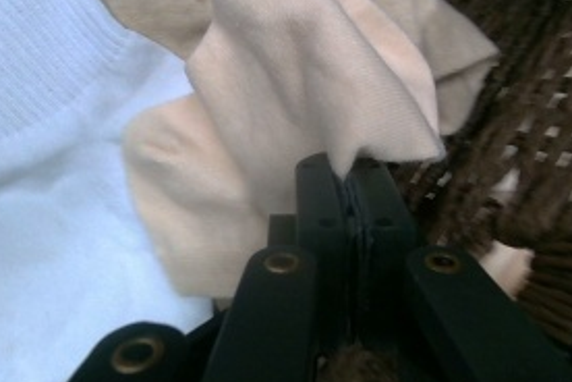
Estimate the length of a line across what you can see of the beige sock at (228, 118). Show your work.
Actual size ≈ 10.7 cm
Opposite edges: (131, 184), (384, 15)
Size in pixels = sqrt((384 - 131)^2 + (184 - 15)^2) = 304 px
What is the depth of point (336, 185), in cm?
10.1
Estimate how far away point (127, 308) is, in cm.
16.5
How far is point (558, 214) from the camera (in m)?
0.13
